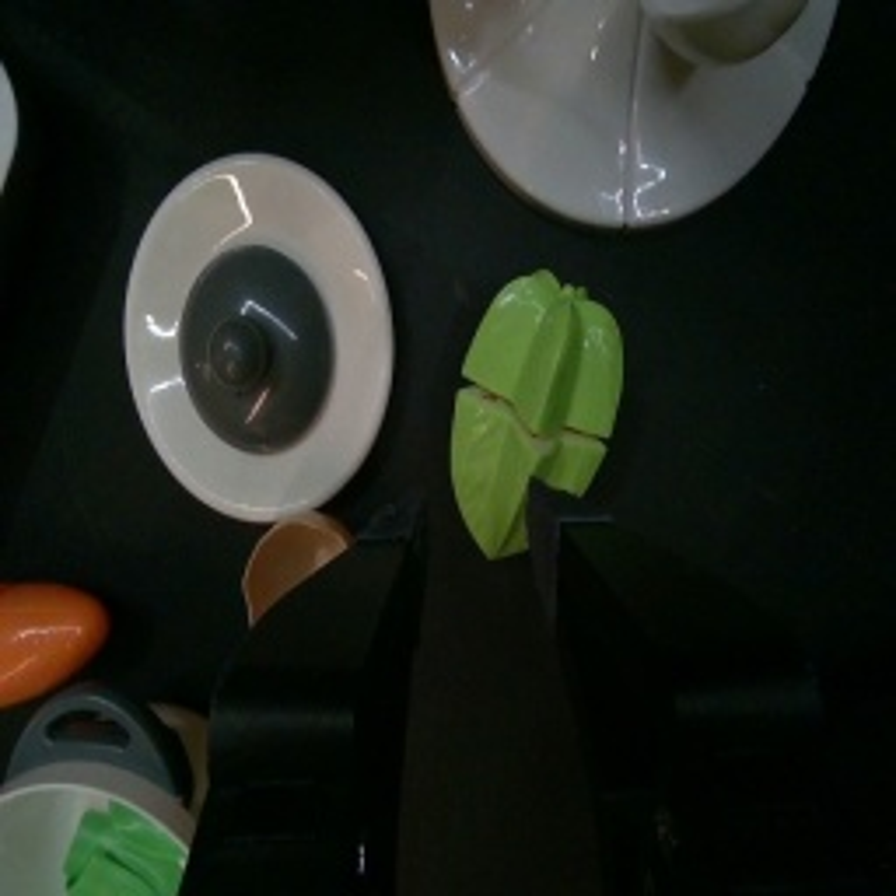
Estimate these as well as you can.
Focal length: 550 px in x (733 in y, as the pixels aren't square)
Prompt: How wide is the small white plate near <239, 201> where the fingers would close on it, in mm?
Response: 102

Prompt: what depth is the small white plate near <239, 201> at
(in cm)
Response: 20.3

